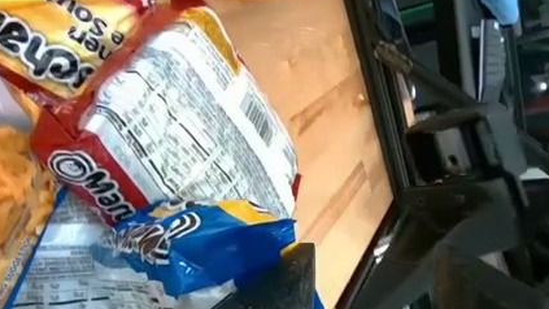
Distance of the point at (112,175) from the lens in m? 0.154 m.
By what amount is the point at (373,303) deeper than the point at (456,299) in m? 0.087 m.
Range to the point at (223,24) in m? 0.318 m.
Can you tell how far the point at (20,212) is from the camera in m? 0.142 m.
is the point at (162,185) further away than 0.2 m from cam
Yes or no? No.
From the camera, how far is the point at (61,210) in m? 0.167 m.
